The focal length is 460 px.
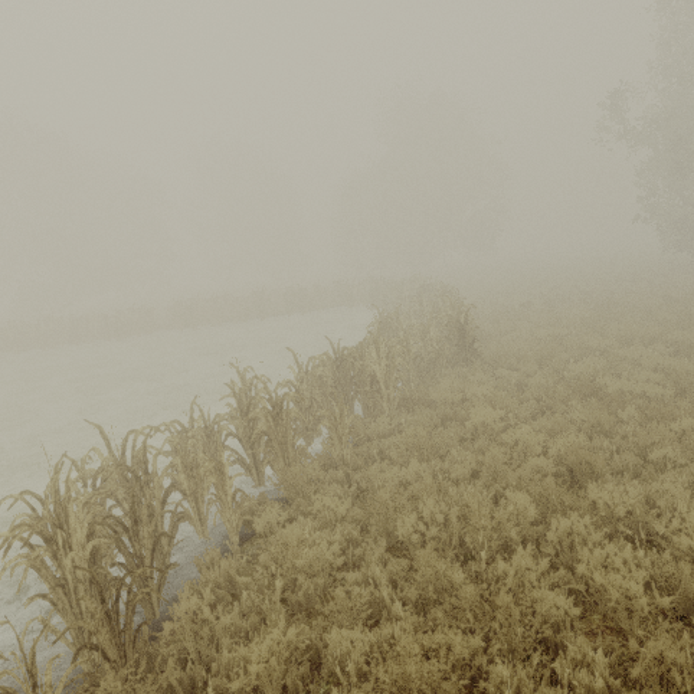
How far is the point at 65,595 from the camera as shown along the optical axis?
477 cm

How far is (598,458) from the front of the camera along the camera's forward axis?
6095 mm

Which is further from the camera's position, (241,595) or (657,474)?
(657,474)

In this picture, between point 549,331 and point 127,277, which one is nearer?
point 549,331

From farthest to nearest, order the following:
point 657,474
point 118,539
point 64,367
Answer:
point 64,367 → point 657,474 → point 118,539

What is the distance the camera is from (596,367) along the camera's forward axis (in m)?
9.73

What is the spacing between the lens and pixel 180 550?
6776mm

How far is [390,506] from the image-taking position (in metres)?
5.87

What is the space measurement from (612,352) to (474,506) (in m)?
8.32

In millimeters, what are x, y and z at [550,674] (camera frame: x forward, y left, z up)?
(4030, -1741, -2753)

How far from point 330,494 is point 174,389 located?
12.4 metres

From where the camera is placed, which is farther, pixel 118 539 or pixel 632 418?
pixel 632 418

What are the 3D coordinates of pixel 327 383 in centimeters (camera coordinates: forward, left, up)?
(989, 37, -74)

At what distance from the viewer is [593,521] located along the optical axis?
5.25m

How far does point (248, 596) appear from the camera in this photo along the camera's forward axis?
5.32 meters

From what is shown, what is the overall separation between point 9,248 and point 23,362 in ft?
74.2

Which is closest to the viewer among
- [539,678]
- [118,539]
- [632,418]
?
[539,678]

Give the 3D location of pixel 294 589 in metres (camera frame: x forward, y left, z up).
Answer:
(5.52, 0.57, -2.72)
